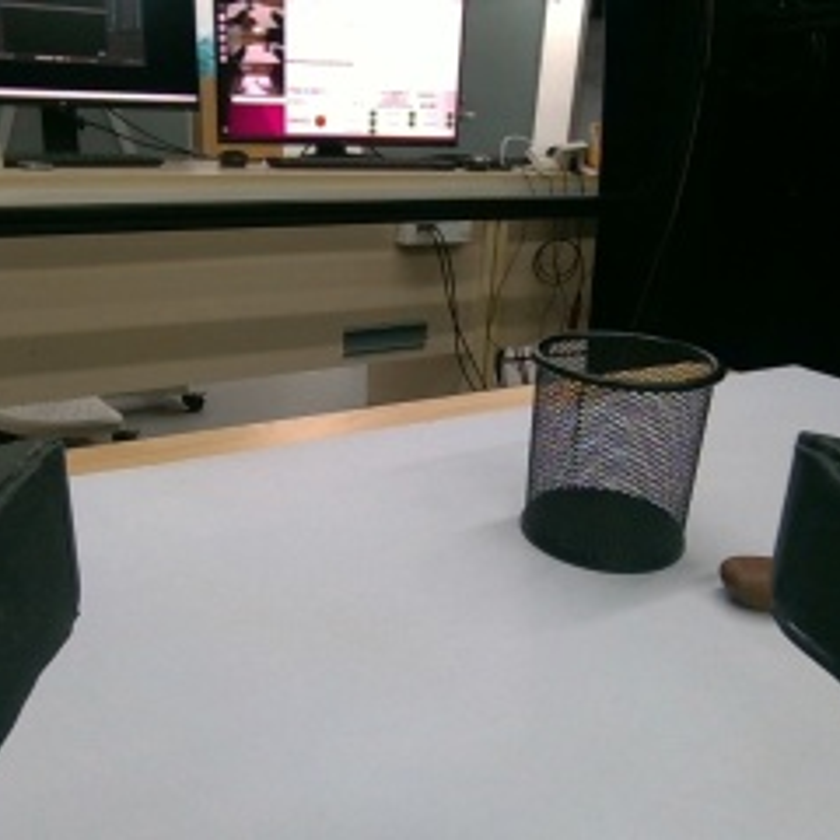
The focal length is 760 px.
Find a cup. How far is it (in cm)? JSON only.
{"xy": [624, 383], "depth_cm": 33.3}
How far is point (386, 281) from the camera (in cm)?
167.0
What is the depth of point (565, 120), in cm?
499.6
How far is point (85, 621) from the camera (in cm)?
32.2
